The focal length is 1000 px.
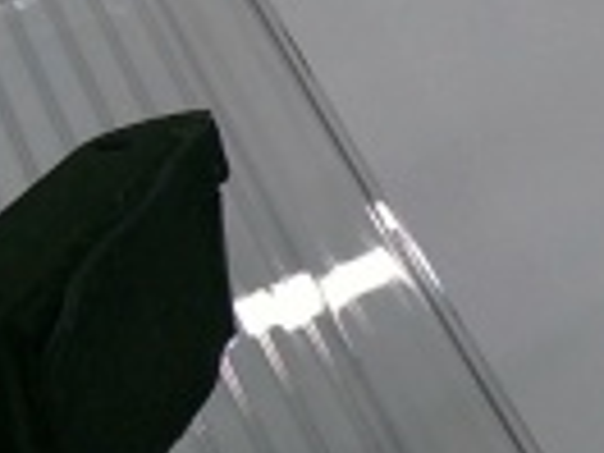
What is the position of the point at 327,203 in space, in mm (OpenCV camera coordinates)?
(7, -6, 249)

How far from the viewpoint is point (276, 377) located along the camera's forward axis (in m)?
0.23

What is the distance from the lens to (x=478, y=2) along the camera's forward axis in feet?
0.91

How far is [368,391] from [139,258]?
0.15 m

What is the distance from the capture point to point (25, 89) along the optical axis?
26.4cm

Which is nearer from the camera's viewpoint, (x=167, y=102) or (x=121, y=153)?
(x=121, y=153)

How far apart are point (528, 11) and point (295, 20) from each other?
0.07 metres

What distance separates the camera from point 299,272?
0.786 ft

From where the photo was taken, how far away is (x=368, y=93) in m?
0.26

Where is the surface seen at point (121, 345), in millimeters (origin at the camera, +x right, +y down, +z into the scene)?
(-13, 9, 84)

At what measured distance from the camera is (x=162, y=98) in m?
0.26

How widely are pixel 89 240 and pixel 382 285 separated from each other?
6.31 inches

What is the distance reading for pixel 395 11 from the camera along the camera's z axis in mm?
275

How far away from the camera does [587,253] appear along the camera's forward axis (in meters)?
0.24

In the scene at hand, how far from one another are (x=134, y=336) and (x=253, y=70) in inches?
7.37

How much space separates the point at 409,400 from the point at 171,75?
104 mm

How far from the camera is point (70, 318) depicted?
0.08 meters

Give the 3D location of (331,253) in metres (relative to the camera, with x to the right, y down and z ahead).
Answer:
(0.008, 0.006, 0.242)
